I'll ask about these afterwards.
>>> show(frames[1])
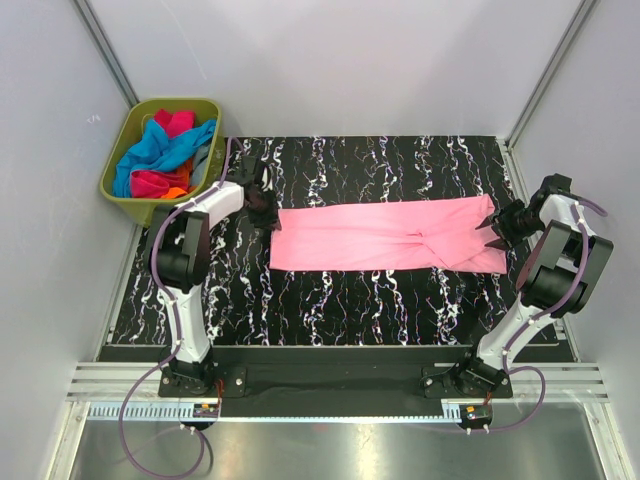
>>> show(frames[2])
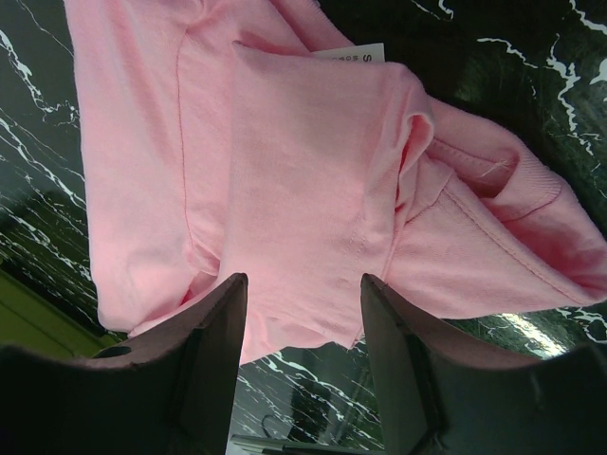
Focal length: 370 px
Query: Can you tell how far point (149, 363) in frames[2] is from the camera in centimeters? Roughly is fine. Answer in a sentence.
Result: Point (149, 363) in frames[2] sits about 6 centimetres away.
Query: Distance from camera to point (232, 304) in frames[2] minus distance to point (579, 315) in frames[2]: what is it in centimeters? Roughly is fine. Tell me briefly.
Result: Estimated -5 centimetres.
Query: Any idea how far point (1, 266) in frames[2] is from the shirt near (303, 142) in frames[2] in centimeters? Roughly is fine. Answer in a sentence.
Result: I get 82 centimetres.
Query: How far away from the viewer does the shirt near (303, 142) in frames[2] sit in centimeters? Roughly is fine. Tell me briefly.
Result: Around 15 centimetres.
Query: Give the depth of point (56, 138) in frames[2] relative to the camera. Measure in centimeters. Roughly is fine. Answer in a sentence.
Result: Point (56, 138) in frames[2] sits about 28 centimetres away.
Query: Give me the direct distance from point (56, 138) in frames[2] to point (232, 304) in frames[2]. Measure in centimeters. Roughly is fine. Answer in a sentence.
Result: I'd say 25 centimetres.
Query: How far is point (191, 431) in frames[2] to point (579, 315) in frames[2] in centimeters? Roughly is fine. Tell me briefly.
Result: 18 centimetres
